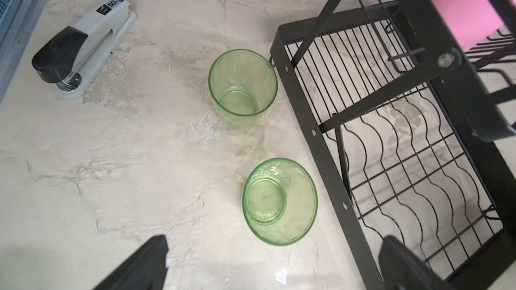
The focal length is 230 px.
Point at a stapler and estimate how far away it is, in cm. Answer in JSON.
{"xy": [70, 60], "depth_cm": 27.5}
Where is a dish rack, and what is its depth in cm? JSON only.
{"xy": [423, 189], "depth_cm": 37.9}
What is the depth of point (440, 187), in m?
0.387
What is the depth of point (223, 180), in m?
0.321
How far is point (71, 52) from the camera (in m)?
0.273
